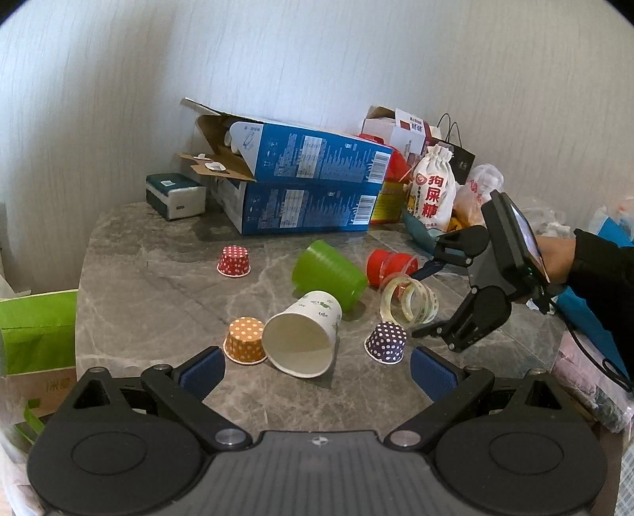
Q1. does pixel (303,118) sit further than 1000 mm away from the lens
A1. Nope

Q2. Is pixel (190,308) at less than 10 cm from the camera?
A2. Nope

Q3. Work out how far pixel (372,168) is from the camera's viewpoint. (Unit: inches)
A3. That's 23.7 in.

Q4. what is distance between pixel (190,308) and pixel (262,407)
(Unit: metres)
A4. 0.160 m or so.

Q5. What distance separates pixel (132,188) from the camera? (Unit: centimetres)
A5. 56.9 cm, roughly.

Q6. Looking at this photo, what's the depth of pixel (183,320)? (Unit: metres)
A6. 0.318 m from the camera.

